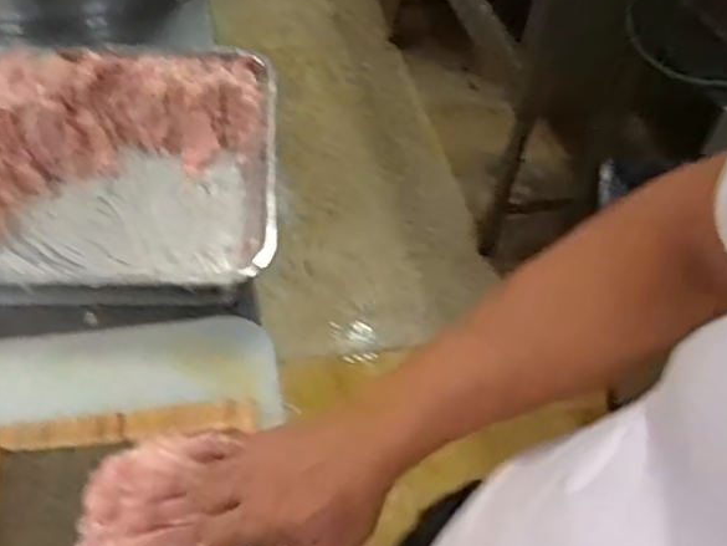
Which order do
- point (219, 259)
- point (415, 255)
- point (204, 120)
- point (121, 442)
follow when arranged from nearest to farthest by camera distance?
1. point (121, 442)
2. point (219, 259)
3. point (204, 120)
4. point (415, 255)

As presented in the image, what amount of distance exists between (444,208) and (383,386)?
150.7cm

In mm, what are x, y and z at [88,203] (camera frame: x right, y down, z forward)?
(-286, -72, 716)

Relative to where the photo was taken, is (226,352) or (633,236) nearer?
(633,236)

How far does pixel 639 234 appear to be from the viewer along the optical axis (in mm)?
417

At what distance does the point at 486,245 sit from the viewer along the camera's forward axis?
5.666 feet

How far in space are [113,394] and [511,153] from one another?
50.96 inches

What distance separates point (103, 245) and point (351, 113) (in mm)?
1508

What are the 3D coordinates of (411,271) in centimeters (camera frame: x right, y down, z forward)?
(11.5, -0.6, 180.3)

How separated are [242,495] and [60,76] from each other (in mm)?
500

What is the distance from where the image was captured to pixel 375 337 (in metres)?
1.715

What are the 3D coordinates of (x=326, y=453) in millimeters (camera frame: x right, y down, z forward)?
(-25, 113, 466)

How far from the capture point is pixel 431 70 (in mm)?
2284

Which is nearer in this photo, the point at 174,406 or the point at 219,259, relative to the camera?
the point at 174,406

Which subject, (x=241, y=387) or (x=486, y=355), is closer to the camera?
(x=486, y=355)

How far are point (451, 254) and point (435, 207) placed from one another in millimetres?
190

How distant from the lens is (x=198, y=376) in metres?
0.583

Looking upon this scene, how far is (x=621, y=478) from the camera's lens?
299 mm

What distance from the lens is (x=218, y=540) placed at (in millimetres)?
458

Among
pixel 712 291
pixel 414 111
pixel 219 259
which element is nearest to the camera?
pixel 712 291

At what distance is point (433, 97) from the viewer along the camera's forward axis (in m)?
2.232

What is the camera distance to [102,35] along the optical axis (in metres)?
0.987

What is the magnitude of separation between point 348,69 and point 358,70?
0.034 meters
